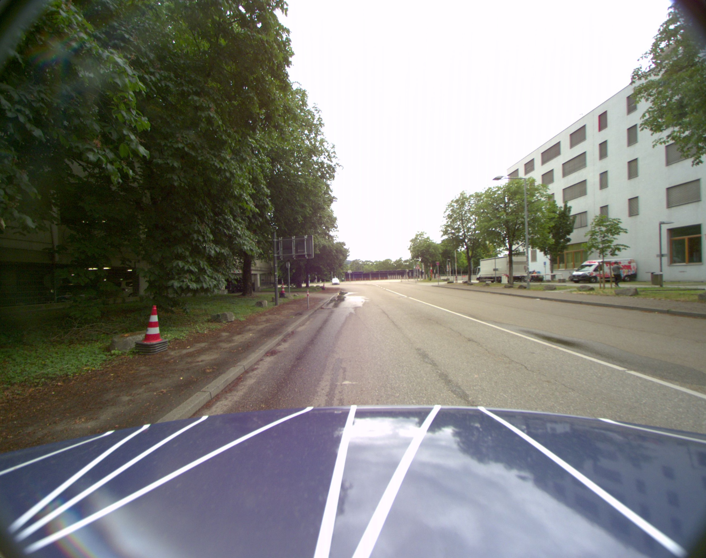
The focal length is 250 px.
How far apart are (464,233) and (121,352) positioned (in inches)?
1164

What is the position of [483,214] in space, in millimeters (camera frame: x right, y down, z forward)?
(12389, -6466, 23697)

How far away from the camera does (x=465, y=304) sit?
44.1 feet

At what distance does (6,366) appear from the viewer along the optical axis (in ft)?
14.3

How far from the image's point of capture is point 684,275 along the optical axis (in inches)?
871

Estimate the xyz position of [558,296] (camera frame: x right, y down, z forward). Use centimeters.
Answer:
(1169, 82, 1421)

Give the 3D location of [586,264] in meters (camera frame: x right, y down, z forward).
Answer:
(25.28, -1.93, 26.98)

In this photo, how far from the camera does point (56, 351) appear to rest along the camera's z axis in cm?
530

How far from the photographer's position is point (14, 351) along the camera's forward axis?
5179 mm

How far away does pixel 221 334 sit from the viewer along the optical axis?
738cm

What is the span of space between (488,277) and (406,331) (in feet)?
108

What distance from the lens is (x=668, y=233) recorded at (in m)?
23.3

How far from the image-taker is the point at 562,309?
10489 mm

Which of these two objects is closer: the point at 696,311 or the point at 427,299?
the point at 696,311

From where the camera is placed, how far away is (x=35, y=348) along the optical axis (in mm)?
5284

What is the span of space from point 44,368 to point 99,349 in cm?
110

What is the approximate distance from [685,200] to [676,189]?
1.30 m

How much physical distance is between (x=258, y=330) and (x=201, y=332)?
160 centimetres

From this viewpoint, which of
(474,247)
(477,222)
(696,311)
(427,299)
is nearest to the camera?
(696,311)

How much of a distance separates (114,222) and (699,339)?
13.9 metres

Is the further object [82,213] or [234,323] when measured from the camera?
[234,323]

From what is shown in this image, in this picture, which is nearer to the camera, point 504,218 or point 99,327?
point 99,327

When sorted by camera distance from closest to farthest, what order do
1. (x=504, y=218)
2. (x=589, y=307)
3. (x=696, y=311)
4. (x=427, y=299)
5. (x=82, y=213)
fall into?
(x=82, y=213) < (x=696, y=311) < (x=589, y=307) < (x=427, y=299) < (x=504, y=218)
